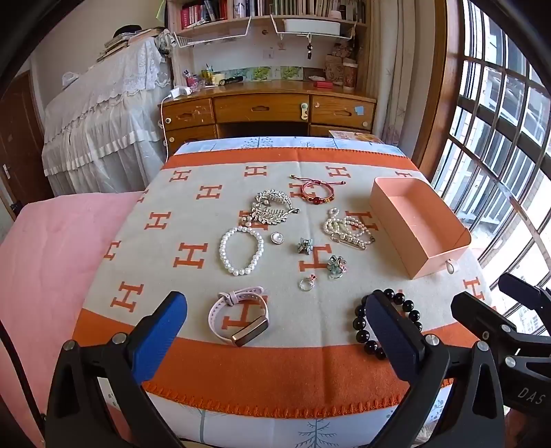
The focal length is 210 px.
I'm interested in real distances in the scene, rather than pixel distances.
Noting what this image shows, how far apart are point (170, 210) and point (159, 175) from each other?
15.9cm

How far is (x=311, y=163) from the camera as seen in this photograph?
443 mm

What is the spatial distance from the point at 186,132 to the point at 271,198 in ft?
3.21

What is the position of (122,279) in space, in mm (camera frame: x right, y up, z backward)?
(-226, -68, -252)

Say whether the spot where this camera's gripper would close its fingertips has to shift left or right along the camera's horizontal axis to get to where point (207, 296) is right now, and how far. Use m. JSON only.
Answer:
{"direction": "left", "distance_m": 0.080}

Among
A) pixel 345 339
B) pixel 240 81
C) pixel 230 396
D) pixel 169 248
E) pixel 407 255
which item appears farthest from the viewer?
pixel 240 81

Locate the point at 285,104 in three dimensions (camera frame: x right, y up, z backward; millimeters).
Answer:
(56, 632, -904)

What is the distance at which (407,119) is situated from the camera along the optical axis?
77.5cm

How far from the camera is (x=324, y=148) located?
49.4 cm

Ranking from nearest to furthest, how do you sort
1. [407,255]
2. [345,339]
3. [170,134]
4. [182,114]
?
[345,339]
[407,255]
[182,114]
[170,134]

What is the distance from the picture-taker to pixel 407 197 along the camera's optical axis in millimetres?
357

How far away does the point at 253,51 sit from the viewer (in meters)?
1.06

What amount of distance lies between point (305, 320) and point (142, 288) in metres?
0.22

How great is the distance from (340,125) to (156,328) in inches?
44.33

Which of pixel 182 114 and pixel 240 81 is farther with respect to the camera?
pixel 240 81

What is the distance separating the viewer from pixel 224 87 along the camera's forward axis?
40.22 inches

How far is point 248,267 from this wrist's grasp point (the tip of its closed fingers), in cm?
13.7

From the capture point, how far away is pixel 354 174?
1.353 ft

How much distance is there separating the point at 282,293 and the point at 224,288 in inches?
2.78

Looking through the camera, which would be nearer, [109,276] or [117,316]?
[117,316]

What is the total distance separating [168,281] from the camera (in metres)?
0.25

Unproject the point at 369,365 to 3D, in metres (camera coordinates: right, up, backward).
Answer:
(0.100, -0.138, -0.174)

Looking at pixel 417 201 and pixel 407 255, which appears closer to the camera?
pixel 407 255

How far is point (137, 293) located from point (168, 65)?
1.43m

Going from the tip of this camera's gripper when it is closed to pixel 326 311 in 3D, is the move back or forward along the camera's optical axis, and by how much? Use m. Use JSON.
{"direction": "forward", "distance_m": 0.093}

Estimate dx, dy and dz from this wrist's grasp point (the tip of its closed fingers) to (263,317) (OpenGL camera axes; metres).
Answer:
(-0.010, -0.049, -0.070)

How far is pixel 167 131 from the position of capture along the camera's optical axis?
1015mm
